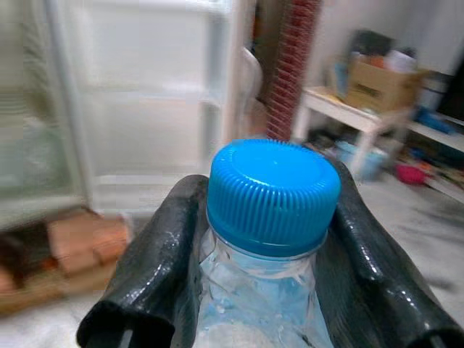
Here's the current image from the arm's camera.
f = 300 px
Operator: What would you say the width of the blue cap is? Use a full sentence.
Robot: Edge to edge, the blue cap spans 29 mm.
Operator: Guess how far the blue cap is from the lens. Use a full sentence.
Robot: The blue cap is at a depth of 60 mm.
